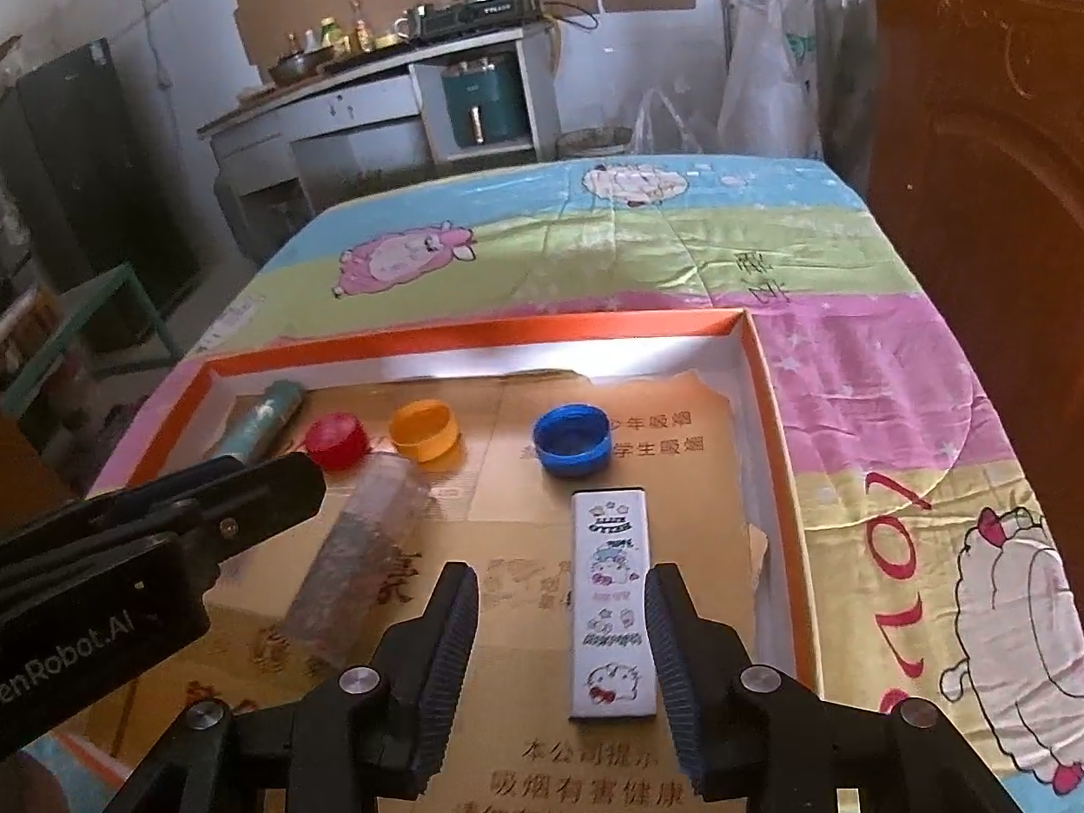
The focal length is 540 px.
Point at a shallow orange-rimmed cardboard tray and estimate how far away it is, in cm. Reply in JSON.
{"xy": [684, 386], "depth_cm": 23.0}
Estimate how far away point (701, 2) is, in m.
1.341
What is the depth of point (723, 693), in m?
0.076
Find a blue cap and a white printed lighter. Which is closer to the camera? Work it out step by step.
Blue cap: at (572, 437), depth ≈ 21.0 cm
White printed lighter: at (611, 653), depth ≈ 14.6 cm
Depths: 14.6 < 21.0
Closer: white printed lighter
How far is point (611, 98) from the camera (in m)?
1.626
